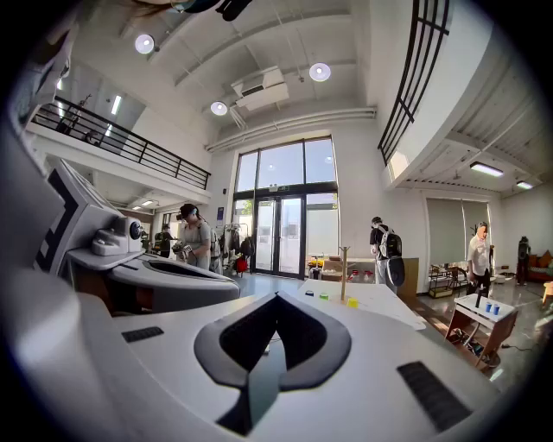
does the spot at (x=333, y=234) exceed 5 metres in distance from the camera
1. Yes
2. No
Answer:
2
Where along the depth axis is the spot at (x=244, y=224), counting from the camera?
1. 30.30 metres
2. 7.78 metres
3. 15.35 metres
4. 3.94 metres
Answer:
4
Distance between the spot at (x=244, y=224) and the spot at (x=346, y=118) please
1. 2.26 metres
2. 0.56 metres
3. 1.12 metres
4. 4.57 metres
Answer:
4
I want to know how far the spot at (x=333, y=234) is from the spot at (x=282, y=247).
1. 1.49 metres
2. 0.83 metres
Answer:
1
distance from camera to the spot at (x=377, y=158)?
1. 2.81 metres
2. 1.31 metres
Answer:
1
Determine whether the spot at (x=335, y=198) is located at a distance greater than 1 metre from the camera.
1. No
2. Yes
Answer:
2
